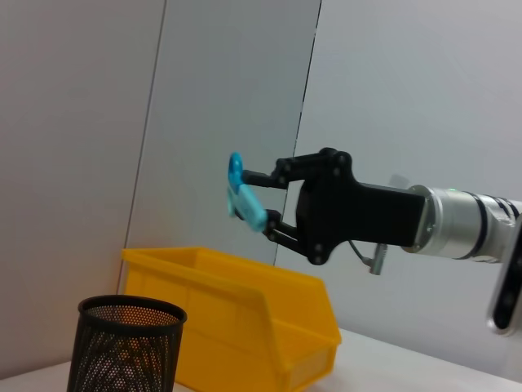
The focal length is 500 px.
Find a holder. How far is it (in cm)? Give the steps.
Pixel: (126, 343)
Opposite edges: (74, 339), (178, 354)
Size in pixels = sqrt((178 - 74)**2 + (354 - 339)**2) = 105 px
Actual size ~ 7.6 cm
Depth = focal length * actual size / size in pixels = 500 * 7.6 / 105 = 36.2 cm
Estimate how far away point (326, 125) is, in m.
0.908
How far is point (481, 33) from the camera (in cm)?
80.6
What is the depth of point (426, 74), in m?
0.838
